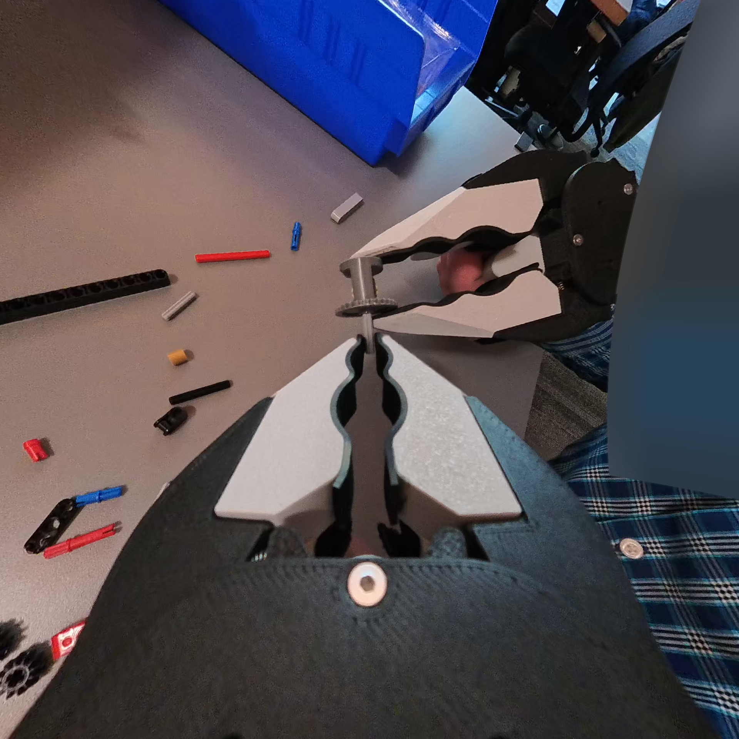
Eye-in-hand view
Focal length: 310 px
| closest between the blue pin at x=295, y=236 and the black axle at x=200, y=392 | black axle |
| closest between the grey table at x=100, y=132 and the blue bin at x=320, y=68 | grey table |
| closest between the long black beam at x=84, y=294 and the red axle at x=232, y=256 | long black beam |
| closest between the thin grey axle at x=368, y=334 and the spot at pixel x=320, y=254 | thin grey axle at x=368, y=334 |
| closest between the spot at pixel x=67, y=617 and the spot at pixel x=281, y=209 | spot at pixel x=67, y=617 |
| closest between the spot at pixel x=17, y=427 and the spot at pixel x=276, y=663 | spot at pixel x=276, y=663 |
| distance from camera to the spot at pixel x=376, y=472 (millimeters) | 200 |
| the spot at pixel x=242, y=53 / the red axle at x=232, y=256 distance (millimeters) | 208 |
